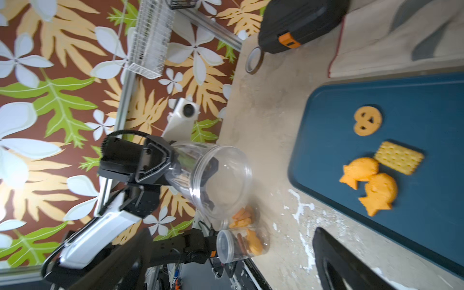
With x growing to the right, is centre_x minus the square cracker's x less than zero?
yes
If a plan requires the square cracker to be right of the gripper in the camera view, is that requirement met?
yes
